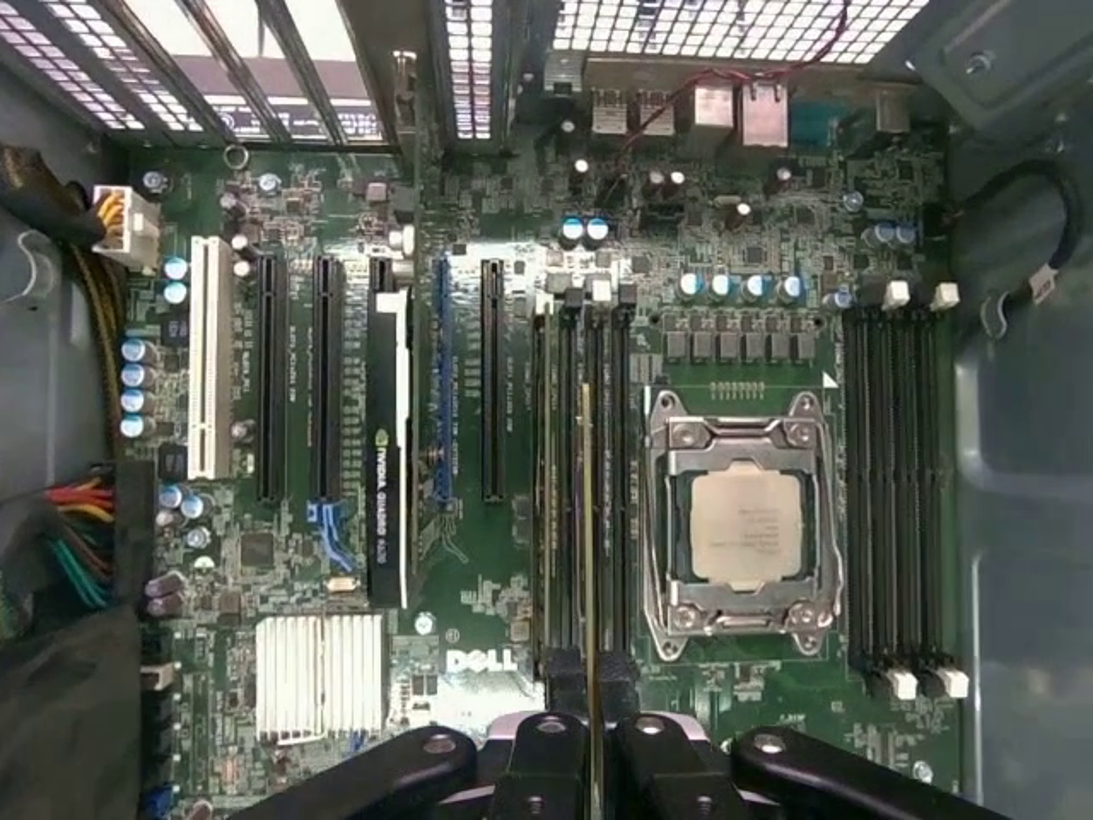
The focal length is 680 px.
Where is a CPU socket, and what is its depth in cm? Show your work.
Pixel: (742, 559)
Edges: (742, 417), (742, 634)
Size in the image = 634 - 417 = 217 px
Actual size ≈ 8.3 cm
Depth = focal length * actual size / size in the image = 680 * 8.3 / 217 = 26.0 cm
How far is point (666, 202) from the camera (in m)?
0.26
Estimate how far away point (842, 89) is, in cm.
24.7
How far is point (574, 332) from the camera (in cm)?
25.6
